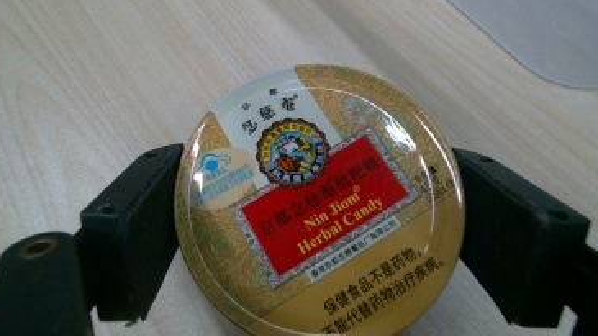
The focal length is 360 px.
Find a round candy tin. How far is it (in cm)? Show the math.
Location: (321, 210)
Endpoints: (176, 199), (462, 199)
Size in pixels = 462 - 176 = 286 px
Real size ≈ 5.8 cm
Distance from the camera = focal length · real size / size in pixels = 360 · 5.8 / 286 = 7.3 cm
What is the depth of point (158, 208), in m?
0.076
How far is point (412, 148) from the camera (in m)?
0.075
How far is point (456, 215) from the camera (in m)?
0.070
